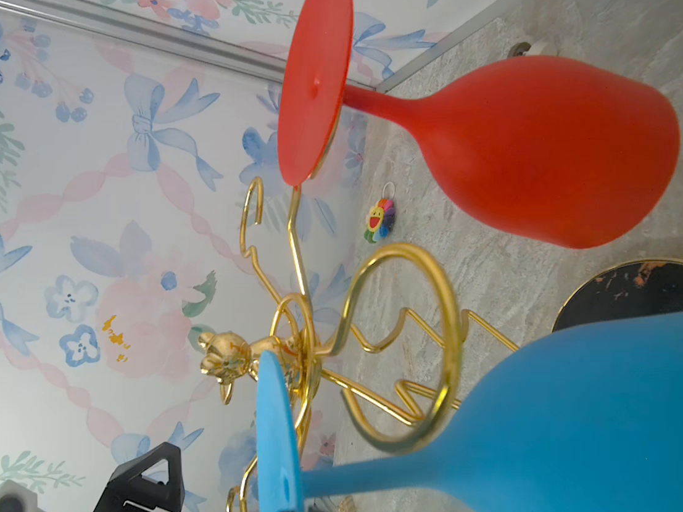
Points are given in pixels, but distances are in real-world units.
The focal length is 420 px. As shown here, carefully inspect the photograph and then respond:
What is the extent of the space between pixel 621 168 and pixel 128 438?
73.4 cm

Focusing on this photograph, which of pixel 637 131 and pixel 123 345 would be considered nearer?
pixel 637 131

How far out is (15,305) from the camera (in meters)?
0.574

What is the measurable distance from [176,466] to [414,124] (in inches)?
11.62

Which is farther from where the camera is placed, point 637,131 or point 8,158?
point 8,158

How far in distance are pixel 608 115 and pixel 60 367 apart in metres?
0.721

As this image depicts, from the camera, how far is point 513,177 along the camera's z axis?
0.641ft

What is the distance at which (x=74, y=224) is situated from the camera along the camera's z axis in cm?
61.9

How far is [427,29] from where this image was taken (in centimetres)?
62.9

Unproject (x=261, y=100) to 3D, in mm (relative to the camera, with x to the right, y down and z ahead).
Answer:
(-151, -259, 765)

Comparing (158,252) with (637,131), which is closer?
(637,131)

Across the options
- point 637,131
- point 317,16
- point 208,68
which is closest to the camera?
point 317,16

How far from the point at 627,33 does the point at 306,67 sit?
1.125ft

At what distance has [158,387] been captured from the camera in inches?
26.30

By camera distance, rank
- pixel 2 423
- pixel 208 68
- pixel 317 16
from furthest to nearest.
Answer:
pixel 208 68 → pixel 2 423 → pixel 317 16

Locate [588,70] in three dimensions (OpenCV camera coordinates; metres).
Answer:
(0.108, -0.076, 0.204)

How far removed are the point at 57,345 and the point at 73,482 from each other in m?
0.215

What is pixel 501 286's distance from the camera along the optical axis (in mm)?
469

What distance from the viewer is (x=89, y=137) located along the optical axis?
637mm

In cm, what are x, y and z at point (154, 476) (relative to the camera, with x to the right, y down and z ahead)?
(-16.7, 18.4, 33.8)

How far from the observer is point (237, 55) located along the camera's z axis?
0.720 m

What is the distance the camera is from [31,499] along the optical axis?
26.8cm

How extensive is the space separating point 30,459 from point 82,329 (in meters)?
0.206
